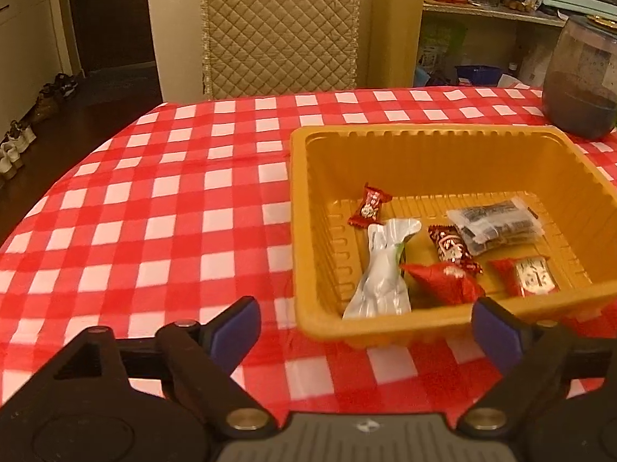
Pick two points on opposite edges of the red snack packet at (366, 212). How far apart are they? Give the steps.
Actual span: about 3.7 cm
Edges: (359, 227), (379, 189)
Apparent span = sqrt((379 - 359)^2 + (227 - 189)^2) = 43 px
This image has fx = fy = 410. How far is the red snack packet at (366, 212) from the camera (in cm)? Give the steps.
Depth = focal length * actual span / apparent span = 410 * 3.7 / 43 = 35.3 cm
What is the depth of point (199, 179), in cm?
37.9
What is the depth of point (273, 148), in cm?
42.8
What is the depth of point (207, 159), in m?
0.407
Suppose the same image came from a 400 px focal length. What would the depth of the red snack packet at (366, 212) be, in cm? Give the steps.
Depth = focal length * actual span / apparent span = 400 * 3.7 / 43 = 34.4 cm
